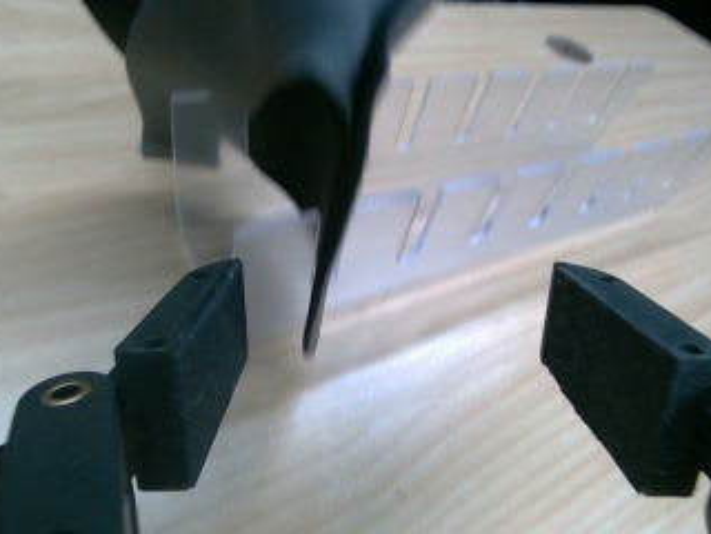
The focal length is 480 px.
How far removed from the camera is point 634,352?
76mm

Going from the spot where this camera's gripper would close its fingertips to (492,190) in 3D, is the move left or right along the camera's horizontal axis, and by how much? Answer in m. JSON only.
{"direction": "right", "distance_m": 0.044}

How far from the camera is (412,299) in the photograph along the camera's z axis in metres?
0.224

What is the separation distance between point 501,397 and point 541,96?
16.5cm

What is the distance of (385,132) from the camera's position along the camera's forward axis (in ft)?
0.754

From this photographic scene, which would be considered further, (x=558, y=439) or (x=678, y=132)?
(x=678, y=132)

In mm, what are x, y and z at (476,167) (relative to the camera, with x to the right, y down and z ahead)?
(73, -59, 291)

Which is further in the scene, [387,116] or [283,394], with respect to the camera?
[387,116]

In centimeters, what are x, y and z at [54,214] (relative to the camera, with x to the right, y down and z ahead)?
(-12.9, -2.2, 20.4)

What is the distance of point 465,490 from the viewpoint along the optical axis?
0.175 metres

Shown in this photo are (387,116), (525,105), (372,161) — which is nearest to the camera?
(387,116)

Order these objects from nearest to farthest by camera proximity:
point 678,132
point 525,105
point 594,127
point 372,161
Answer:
point 372,161 → point 525,105 → point 594,127 → point 678,132

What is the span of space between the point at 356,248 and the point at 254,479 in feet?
0.280

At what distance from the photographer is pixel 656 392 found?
70mm

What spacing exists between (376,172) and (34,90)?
0.184 m

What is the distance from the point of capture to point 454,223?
7.53 inches

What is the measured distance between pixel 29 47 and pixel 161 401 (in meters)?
0.292

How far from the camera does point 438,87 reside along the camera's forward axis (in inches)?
8.70

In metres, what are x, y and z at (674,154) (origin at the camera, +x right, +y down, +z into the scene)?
(0.166, -0.058, 0.251)

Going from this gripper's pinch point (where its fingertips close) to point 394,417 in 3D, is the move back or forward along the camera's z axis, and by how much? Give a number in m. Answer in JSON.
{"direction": "forward", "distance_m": 0.073}

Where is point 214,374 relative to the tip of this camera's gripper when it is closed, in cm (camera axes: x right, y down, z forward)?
(-3.3, 1.1, -3.0)

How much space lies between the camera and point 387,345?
0.673 feet

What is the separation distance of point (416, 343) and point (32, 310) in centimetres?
15.1

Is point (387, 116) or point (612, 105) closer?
point (387, 116)

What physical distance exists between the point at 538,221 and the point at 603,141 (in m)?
0.180

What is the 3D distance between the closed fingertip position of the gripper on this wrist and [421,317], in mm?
108

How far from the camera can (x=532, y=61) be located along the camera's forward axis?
1.388 feet
